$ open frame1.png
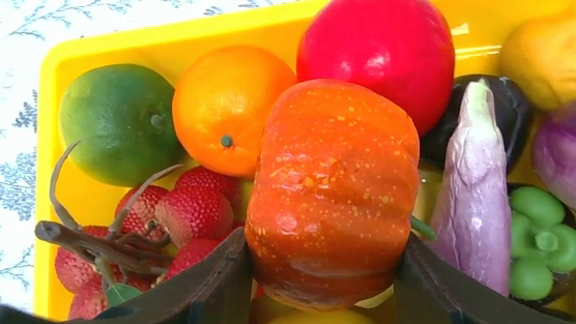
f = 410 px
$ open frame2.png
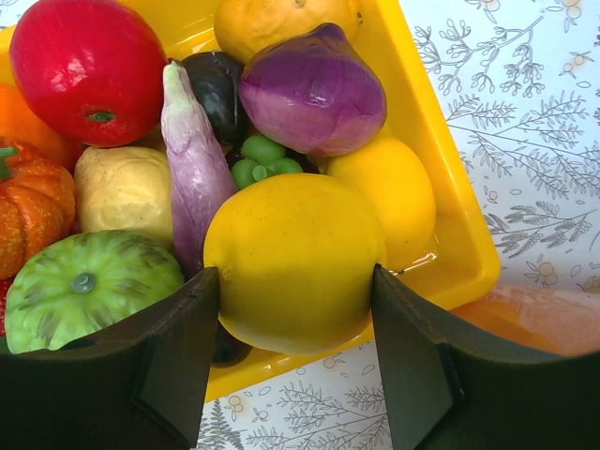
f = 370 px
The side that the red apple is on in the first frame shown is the right.
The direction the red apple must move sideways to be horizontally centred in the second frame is right.
